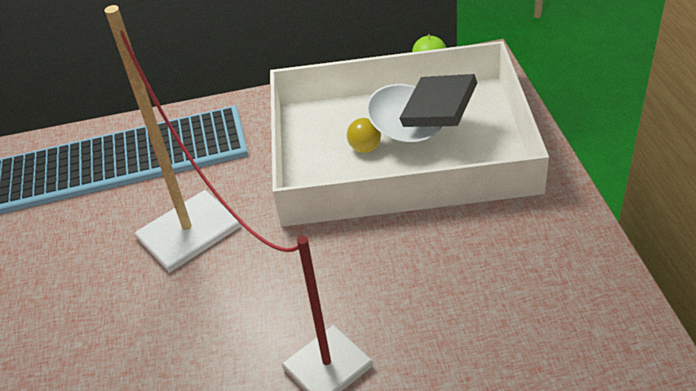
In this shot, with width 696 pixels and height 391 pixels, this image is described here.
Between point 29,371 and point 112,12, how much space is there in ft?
1.595

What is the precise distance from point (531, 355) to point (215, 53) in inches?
42.27

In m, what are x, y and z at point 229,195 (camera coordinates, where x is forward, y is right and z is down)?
(1.255, -0.187, -0.001)

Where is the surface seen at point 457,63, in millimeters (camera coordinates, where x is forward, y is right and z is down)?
(1372, 189, -229)

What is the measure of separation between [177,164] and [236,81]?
0.579m

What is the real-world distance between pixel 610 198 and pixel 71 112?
1507 mm

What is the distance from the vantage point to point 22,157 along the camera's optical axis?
134.5cm

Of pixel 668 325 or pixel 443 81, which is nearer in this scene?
pixel 668 325

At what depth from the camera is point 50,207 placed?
127.4 centimetres

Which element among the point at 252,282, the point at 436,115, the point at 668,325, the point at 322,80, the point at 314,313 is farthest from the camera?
the point at 322,80

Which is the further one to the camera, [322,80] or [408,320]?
[322,80]

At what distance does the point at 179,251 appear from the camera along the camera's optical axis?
3.798 feet

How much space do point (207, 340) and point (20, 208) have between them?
1.434ft

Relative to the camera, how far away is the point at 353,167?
4.167ft

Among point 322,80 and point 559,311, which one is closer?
point 559,311

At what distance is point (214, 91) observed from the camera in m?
1.842

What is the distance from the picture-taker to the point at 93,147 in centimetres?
134.5

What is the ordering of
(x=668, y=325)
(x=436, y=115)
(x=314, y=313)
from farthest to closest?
(x=436, y=115) > (x=668, y=325) > (x=314, y=313)

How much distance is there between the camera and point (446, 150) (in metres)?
1.278

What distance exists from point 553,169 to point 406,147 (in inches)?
9.25

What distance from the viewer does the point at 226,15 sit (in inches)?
67.51

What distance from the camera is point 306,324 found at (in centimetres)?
106.1

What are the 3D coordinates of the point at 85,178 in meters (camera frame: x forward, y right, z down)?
(1.290, -0.428, -0.027)
